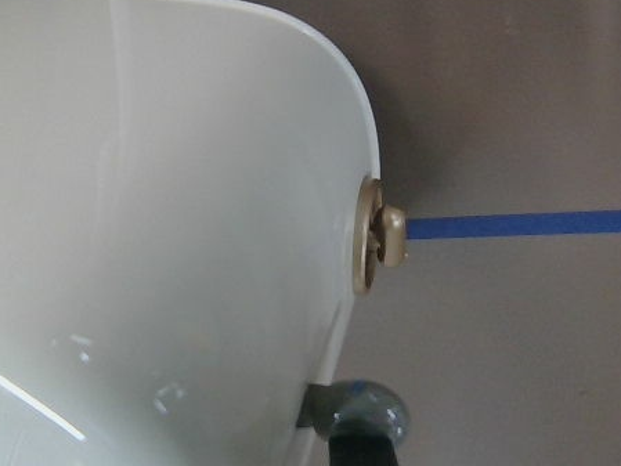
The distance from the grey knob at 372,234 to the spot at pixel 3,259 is 117 mm.
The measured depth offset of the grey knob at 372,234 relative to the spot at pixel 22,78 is 40 mm.
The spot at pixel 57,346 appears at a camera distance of 109 mm.
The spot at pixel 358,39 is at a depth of 219 mm.
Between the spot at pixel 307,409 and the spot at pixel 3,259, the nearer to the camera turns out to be the spot at pixel 3,259.
